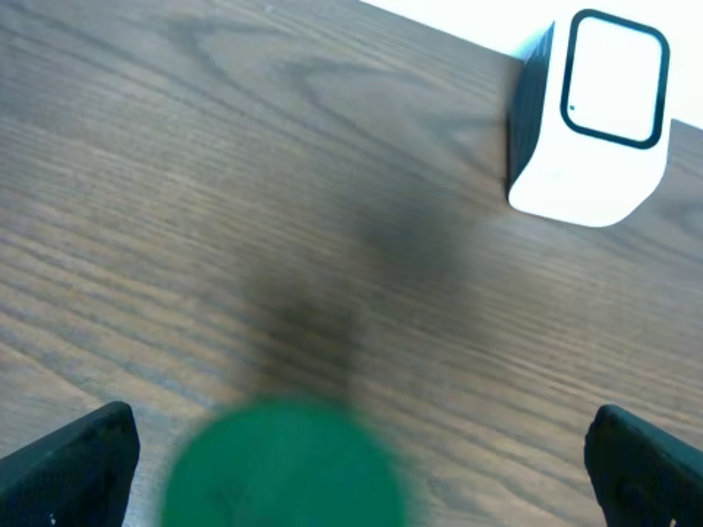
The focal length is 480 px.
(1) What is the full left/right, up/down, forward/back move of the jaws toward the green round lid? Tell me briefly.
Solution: 38mm left, 126mm down and 100mm forward to reach the green round lid.
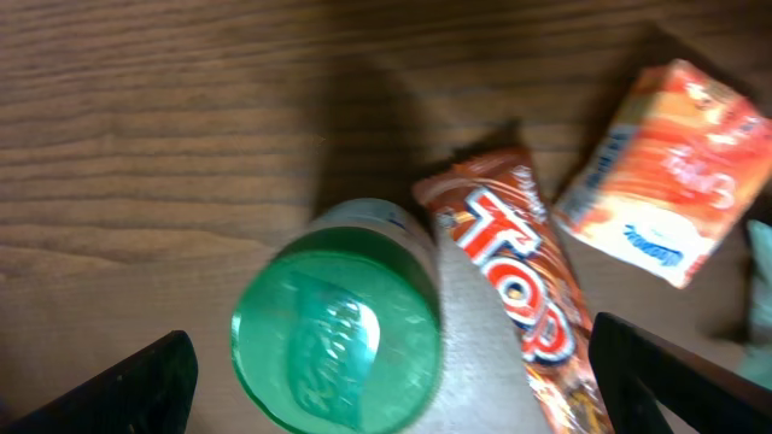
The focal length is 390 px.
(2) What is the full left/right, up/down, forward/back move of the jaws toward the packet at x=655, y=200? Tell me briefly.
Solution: 102mm right, 15mm up and 64mm forward to reach the packet at x=655, y=200.
